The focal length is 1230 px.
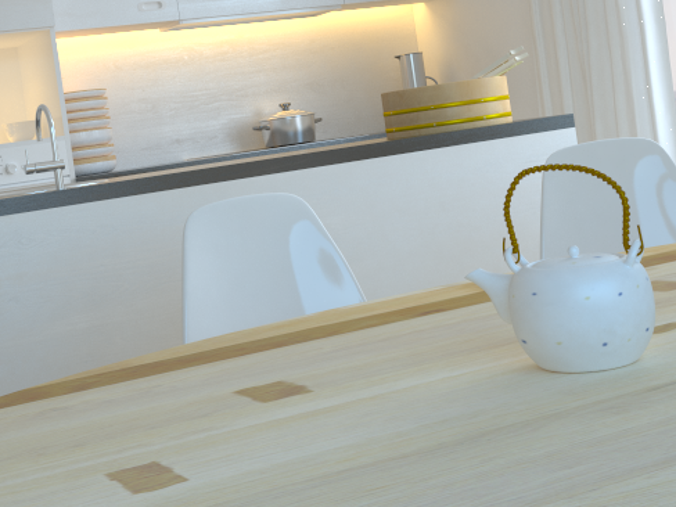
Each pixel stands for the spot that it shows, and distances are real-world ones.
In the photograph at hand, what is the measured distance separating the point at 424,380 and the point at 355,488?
370mm

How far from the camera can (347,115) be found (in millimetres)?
5935

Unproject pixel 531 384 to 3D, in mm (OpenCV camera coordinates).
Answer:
(191, 129, 1261)

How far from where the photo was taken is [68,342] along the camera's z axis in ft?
9.50

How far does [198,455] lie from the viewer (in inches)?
45.1

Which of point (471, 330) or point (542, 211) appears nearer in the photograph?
point (471, 330)

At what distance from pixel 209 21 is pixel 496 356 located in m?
4.01

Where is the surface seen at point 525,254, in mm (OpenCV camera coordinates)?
(523, -2, 3506)

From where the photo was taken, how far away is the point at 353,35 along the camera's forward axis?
5944 millimetres

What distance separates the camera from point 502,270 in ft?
11.4

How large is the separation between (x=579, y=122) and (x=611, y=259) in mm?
3822

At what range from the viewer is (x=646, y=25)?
4597 mm

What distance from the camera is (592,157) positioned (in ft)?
8.68

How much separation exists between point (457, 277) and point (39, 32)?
2.21 metres

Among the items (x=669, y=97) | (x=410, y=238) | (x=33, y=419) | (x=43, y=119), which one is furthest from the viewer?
(x=43, y=119)

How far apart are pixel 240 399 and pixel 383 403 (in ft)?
0.60

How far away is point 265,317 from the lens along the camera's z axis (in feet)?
7.63

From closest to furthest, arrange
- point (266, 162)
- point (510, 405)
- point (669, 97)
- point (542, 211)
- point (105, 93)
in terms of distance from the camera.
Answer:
point (510, 405) → point (542, 211) → point (266, 162) → point (669, 97) → point (105, 93)

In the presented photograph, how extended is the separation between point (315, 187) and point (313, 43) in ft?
9.12

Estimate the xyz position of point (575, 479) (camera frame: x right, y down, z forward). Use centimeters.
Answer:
(17, 16, 94)

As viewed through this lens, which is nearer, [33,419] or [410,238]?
[33,419]

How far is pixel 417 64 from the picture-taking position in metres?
5.82

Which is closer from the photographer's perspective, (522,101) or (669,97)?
(669,97)
